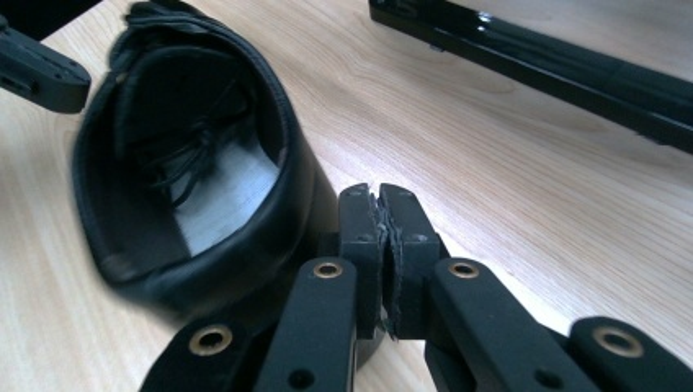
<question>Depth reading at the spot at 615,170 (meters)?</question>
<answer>The depth is 0.169 m.</answer>
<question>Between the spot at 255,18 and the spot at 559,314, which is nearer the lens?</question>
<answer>It's the spot at 559,314.</answer>
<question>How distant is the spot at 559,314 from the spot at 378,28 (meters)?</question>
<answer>~0.216 m</answer>
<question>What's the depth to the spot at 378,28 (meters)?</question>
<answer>The depth is 0.260 m.</answer>
